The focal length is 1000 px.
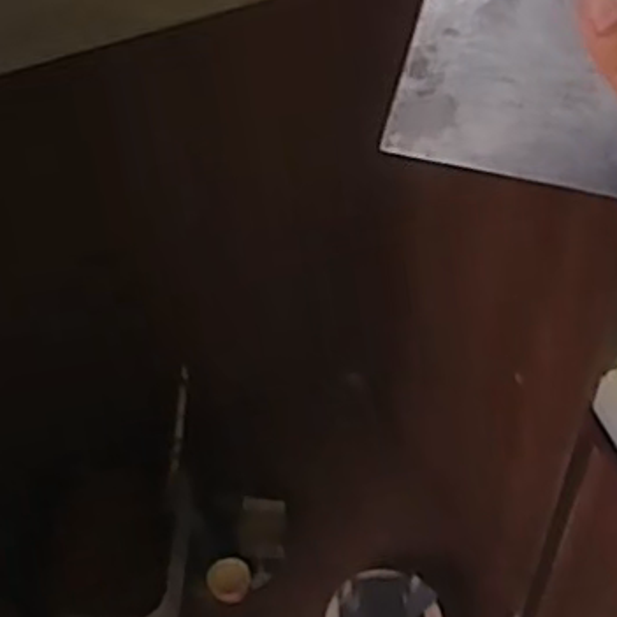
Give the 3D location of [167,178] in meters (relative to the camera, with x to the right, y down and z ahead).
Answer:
(-0.117, -0.110, 0.878)

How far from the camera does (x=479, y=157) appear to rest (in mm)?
357

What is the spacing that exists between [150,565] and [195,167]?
0.362 meters

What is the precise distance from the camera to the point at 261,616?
2.992 ft

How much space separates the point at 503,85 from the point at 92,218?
56.1 centimetres

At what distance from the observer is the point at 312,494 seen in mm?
960

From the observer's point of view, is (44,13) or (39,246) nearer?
(44,13)

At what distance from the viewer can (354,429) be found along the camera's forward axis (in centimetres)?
97.5

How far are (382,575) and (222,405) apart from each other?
221mm

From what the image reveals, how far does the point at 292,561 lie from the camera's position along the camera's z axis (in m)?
0.933

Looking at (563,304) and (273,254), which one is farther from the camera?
(273,254)

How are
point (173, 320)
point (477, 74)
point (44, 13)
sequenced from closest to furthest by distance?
point (44, 13) < point (477, 74) < point (173, 320)

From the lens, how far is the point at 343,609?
34.05 inches

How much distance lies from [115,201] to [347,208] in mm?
214

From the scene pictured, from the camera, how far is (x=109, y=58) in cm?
81.7

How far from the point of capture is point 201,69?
0.855 metres

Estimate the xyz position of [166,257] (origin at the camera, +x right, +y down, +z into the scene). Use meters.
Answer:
(-0.122, -0.043, 0.897)

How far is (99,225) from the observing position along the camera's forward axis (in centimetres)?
85.4

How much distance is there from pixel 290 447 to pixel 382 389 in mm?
107

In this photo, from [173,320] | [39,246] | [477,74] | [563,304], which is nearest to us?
[477,74]

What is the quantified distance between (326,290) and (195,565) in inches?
11.36

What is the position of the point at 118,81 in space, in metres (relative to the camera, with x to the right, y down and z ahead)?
(-0.148, -0.178, 0.828)
